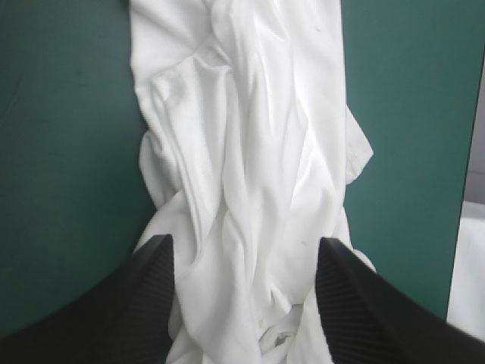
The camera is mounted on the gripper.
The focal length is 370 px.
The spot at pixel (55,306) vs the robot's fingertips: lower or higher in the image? lower
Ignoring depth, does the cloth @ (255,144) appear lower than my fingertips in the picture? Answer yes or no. no
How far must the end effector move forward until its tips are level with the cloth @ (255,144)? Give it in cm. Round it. 12
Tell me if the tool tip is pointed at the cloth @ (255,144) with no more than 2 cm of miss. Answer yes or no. yes
